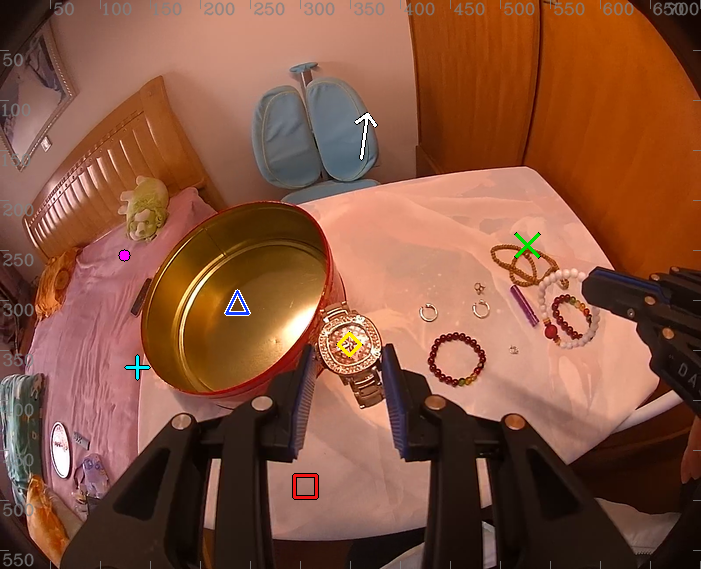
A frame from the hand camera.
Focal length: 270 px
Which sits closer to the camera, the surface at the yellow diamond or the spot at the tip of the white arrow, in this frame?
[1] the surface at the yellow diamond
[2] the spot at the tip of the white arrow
1
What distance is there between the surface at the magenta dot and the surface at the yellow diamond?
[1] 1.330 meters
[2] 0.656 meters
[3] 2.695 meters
1
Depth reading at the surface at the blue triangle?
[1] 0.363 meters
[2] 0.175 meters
1
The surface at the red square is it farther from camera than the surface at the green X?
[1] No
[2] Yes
1
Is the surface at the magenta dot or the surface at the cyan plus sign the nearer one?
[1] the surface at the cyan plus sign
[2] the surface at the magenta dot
1
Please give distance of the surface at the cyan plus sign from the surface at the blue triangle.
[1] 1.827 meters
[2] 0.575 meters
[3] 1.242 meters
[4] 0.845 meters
2
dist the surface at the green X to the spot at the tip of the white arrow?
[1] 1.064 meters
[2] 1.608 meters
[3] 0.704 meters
3
